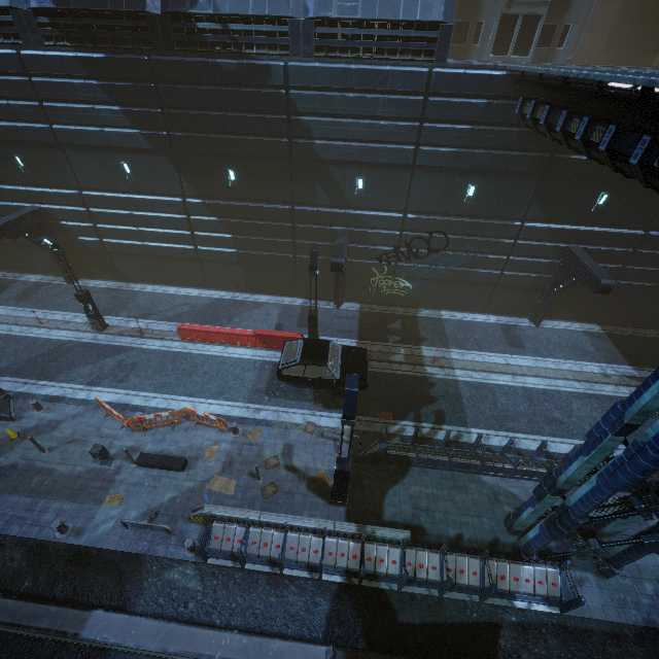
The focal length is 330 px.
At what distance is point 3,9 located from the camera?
553 inches

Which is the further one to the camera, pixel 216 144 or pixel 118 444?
pixel 216 144

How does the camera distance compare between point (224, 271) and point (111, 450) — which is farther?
point (224, 271)

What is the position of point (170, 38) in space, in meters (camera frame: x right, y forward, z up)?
(-6.74, 13.97, 12.33)

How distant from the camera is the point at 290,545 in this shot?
10.3m

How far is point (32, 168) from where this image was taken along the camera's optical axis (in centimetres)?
1798

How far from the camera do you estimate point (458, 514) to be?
11633 mm

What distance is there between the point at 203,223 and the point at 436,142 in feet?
42.2

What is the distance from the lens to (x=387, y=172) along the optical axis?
53.1ft

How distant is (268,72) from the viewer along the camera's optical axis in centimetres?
1400

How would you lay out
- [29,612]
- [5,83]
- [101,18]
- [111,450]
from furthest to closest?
[5,83] → [101,18] → [111,450] → [29,612]

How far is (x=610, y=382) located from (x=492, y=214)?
407 inches

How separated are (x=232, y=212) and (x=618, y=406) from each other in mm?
17928

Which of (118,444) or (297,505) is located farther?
(118,444)

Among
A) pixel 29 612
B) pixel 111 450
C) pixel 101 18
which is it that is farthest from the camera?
pixel 101 18

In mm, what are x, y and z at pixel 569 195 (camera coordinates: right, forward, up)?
(11635, 15945, 6503)

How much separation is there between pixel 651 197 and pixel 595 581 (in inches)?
654

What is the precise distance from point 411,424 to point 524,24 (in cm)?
2779

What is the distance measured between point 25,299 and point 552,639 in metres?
29.8

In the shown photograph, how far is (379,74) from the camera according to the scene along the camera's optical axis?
13.6m

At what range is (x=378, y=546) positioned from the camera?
33.3ft

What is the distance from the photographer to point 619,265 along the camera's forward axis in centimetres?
1773

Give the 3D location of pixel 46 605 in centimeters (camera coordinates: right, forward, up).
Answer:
(-830, 968, -812)
